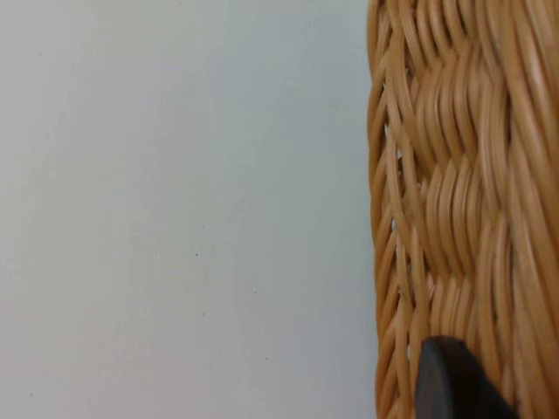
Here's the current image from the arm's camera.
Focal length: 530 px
Question: What's the depth of point (5, 250) in this frame (inches)? Number only.
Answer: 9.4

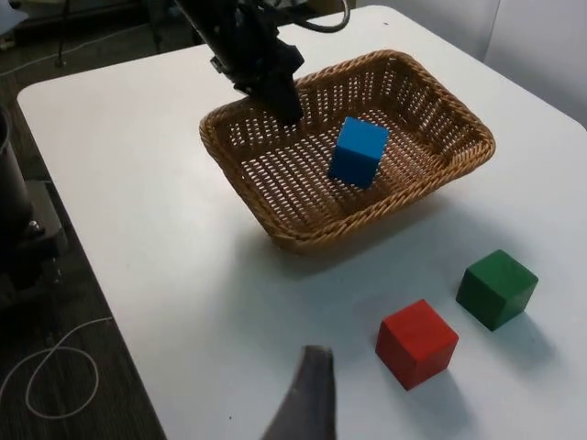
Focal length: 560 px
Question: What's the depth of point (324, 63) in this frame (inches)? Number only.
Answer: 36.4

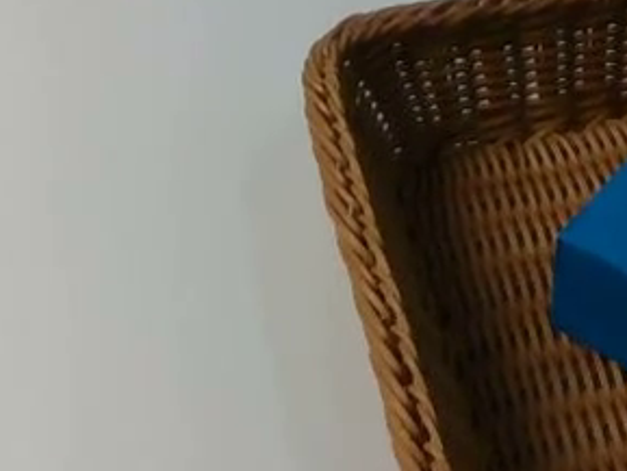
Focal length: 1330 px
Question: What's the depth of point (33, 326) in this frame (inches)? Number only.
Answer: 21.2

